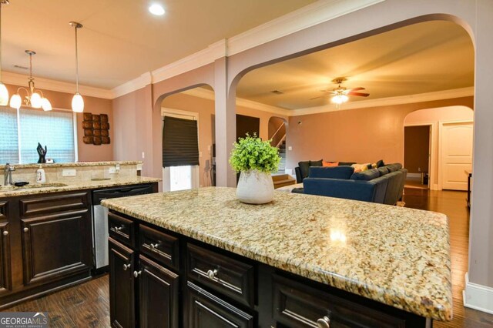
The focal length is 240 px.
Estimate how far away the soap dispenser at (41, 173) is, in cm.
258.0
